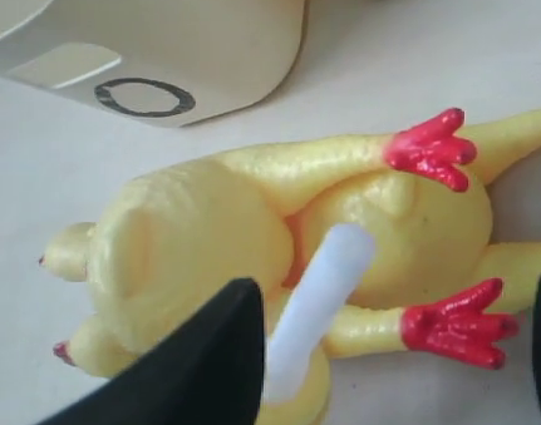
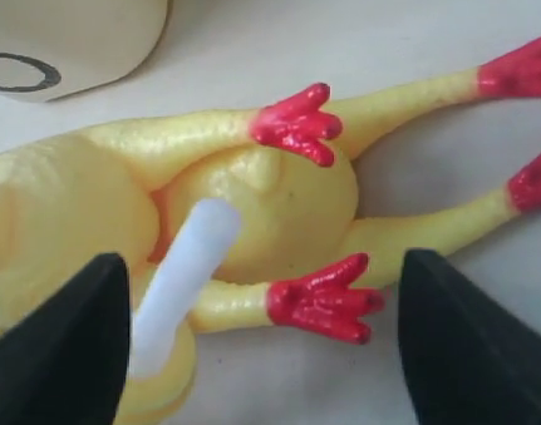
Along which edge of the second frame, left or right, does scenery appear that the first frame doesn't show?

Right.

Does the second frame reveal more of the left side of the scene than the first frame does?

No.

